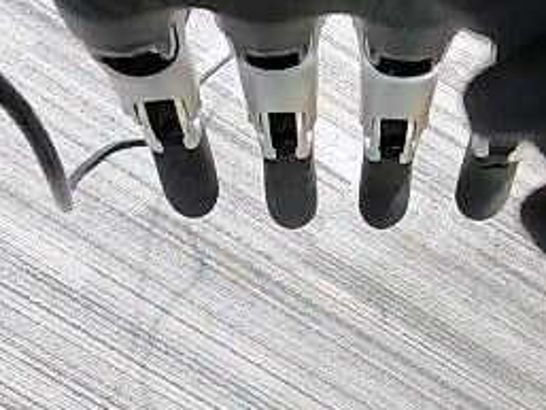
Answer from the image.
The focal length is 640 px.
1. Along the camera's viewing axis, how much farther is the point at (513, 247) than the point at (109, 332)? Roughly is fine. Tell me briefly.
Roughly 13 cm farther from the camera.
2. Of the point at (194, 255) and the point at (289, 209), which lies nearer to the camera? Tell me briefly.
It looks like the point at (289, 209) is nearer.
3. What's the range from the camera to the point at (77, 96)? Roughly is fine. Tell me briefly.
73 cm from the camera.
4. How much extra distance from the camera does the point at (360, 232) have compared with the point at (260, 366)? Roughly is fine. Tell me briefly.
Just about 10 cm.
5. Tell me the distance between the point at (260, 366) and the point at (77, 96). Roughly is fine. Tell me briefly.
Just about 34 cm.
